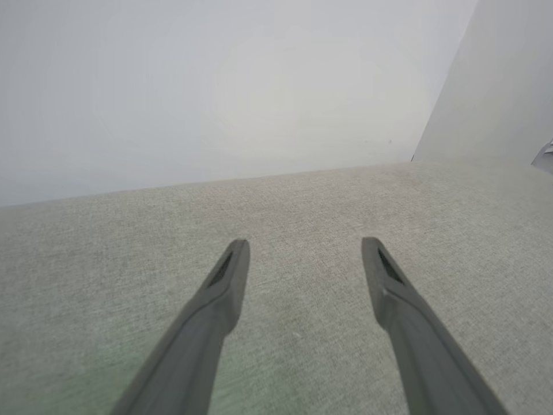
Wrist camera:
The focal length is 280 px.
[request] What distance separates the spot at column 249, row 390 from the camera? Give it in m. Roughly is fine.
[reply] Roughly 0.14m.
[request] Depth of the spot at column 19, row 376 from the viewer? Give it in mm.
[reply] Maybe 139mm.
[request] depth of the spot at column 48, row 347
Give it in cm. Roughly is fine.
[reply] Approximately 15cm.
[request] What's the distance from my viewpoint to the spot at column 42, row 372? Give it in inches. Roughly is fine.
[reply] Around 6in.
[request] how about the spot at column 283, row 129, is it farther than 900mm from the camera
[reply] nope
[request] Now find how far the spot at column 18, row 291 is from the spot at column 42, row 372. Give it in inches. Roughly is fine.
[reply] Somewhere around 2in.
